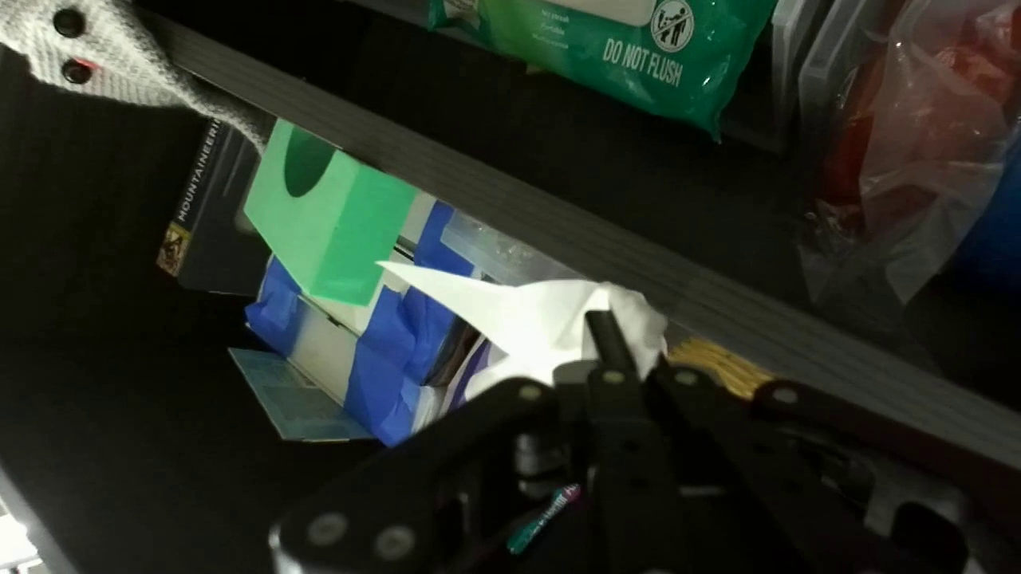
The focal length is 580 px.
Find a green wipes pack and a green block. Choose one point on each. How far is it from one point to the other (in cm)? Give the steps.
Green wipes pack: at (657, 53), depth: about 35.5 cm
Green block: at (328, 206), depth: about 31.2 cm
Offset in the image plane: about 21.1 cm
Depth offset = 35.5 - 31.2 = 4.3 cm
Distance = sqrt(offset in the image plane^2 + depth offset^2) = sqrt(21.1^2 + 4.3^2) = 21.5 cm
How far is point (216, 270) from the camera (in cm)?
65.1
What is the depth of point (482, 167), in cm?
27.6
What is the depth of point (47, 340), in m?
0.62
